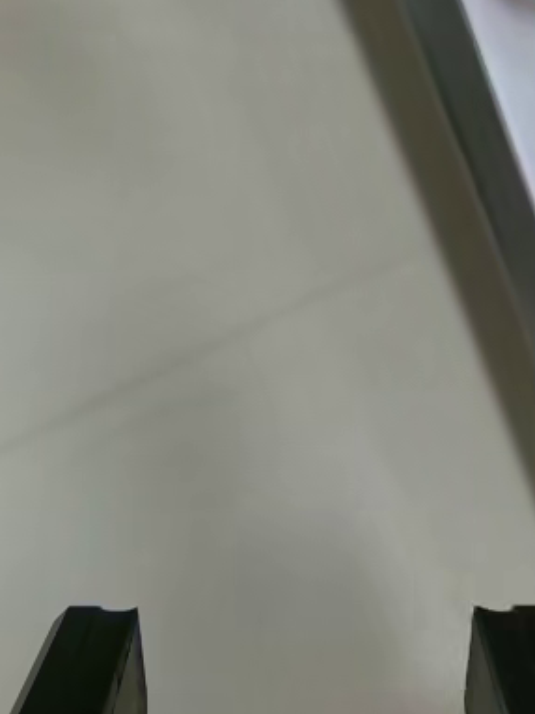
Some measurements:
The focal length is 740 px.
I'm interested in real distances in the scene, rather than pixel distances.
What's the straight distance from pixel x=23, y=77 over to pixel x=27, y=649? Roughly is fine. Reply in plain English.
It comes to 15 cm.
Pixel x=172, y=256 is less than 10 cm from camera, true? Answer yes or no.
No
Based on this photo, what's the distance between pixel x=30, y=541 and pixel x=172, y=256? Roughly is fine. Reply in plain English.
Best guess: 8 cm.
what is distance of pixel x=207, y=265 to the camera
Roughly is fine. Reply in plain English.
Maybe 19 cm.
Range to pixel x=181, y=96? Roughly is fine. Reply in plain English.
It's 17 cm away.
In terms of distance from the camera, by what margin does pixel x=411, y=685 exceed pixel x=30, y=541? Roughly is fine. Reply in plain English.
Close to 3 cm.
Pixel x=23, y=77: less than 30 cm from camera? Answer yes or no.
Yes
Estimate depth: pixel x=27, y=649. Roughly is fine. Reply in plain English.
Around 21 cm.
